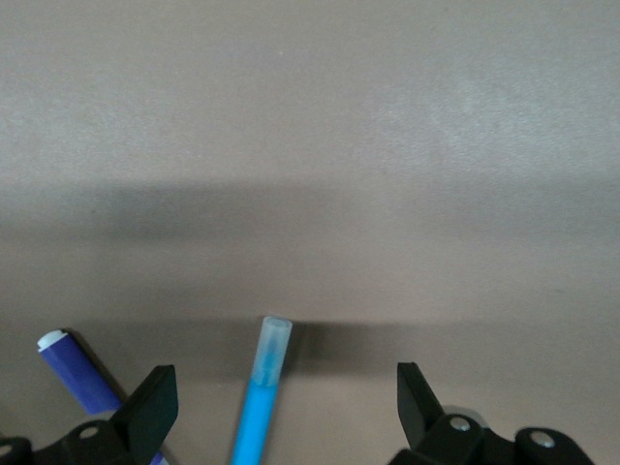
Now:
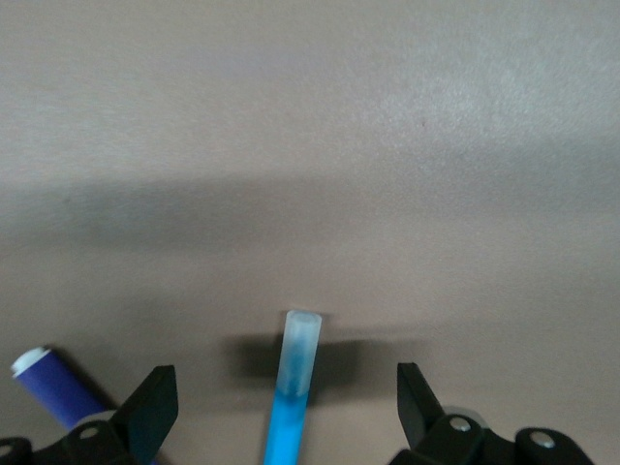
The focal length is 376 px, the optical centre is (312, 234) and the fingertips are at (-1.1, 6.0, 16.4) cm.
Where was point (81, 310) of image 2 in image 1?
[96, 301]
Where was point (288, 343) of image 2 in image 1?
[263, 343]
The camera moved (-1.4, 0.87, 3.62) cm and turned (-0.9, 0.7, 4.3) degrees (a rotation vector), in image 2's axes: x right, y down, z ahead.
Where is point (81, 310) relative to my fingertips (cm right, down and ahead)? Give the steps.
Match in image 1: (96, 301)
Lens distortion: small
Corrected for the turn = (96, 301) rotated by (0.9, -0.7, -4.3) degrees = (96, 312)
Shift in x = 96 - 81 = 15 px
Pixels from centre = 96 - 312 = -216 px
Depth = (focal length * move right - pixels from centre * move ahead) / shift = (376 * (-1.4) - (-216) * 3.62) / 15 = (-526.4 - (-781.92)) / 15 = 255.52 / 15 = 17.0 cm
Right of the camera = (x - centre x) * depth / focal length = (81 - 312) * 17.0 / 376 = -10.4 cm
Down from the camera = (y - centre y) * depth / focal length = (310 - 234) * 17.0 / 376 = 3.4 cm
Offset = (right, down, depth) - fingertips = (-10.4, 3.4, 17.0) - (-1.1, 6.0, 16.4) = (-9.3, -2.6, 0.6) cm
Between the fingers? no
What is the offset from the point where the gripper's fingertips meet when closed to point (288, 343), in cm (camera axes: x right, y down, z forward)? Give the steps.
Match in image 1: (263, 343)
Lens distortion: small
Corrected for the turn = (263, 343) rotated by (0.9, -0.7, -4.3) degrees = (267, 340)
Shift in x = 267 - 288 = -21 px
Pixels from centre = 267 - 312 = -45 px
Depth = (focal length * move right - pixels from centre * move ahead) / shift = (376 * (-1.4) - (-45) * 3.62) / (-21) = (-526.4 - (-162.9)) / (-21) = -363.5 / (-21) = 17.3 cm
Right of the camera = (x - centre x) * depth / focal length = (288 - 312) * 17.3 / 376 = -1.1 cm
Down from the camera = (y - centre y) * depth / focal length = (343 - 234) * 17.3 / 376 = 5.0 cm
Offset = (right, down, depth) - fingertips = (-1.1, 5.0, 17.3) - (-1.1, 6.0, 16.4) = (0.0, -1.0, 0.9) cm
Between the fingers? maybe
